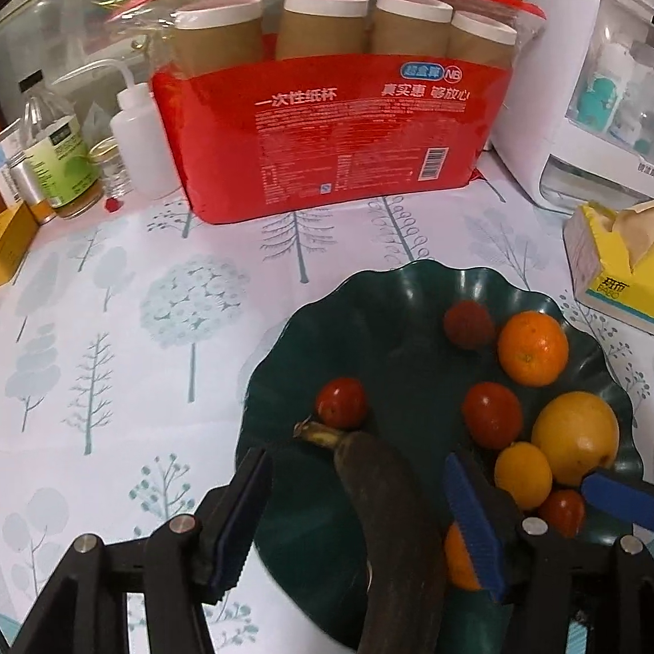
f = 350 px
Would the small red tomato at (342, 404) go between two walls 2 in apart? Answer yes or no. Yes
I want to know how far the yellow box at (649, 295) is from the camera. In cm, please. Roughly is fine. 21 cm
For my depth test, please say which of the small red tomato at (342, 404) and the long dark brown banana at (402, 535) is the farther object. The small red tomato
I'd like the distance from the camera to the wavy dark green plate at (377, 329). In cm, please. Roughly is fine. 22 cm
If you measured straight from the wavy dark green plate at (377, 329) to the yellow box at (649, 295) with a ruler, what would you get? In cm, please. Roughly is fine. 24 cm
